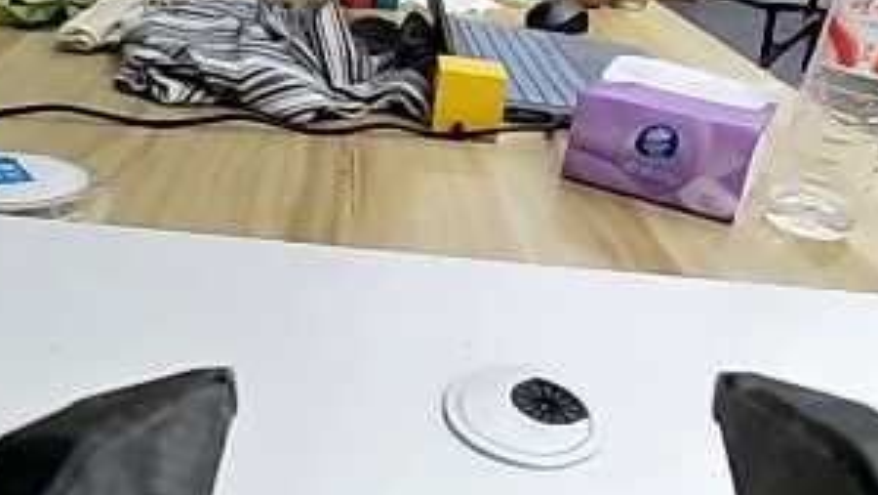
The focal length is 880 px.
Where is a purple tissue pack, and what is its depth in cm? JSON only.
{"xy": [648, 142], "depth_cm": 56.8}
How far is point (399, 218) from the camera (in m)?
0.491
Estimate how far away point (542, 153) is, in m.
0.631
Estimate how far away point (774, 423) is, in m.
0.083
